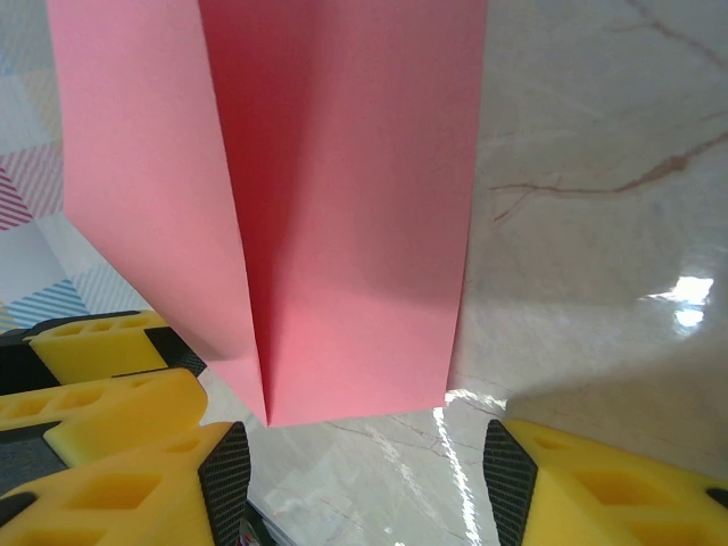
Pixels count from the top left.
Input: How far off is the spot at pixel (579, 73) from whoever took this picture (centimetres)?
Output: About 5.3 cm.
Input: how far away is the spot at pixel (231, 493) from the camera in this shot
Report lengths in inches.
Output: I'd estimate 3.3 in.
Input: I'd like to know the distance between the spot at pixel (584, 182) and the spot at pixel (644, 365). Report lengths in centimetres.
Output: Roughly 2.9 cm in a straight line.
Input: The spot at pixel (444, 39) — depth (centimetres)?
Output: Its depth is about 6.3 cm.
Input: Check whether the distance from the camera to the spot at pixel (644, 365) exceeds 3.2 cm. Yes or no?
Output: Yes.
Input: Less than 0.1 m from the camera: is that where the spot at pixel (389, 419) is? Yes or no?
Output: No.
